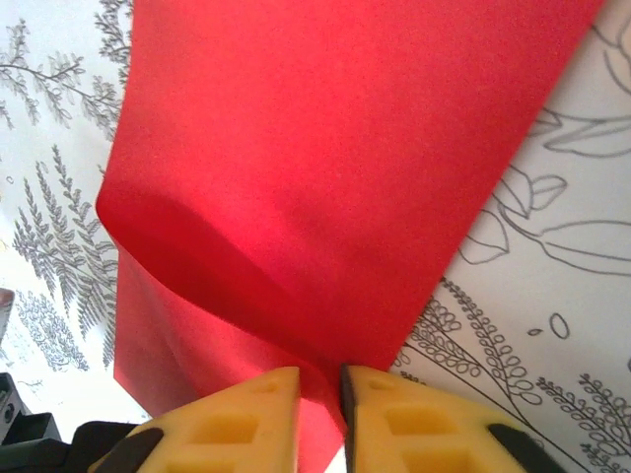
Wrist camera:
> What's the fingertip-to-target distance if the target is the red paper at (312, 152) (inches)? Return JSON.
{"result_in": 2}
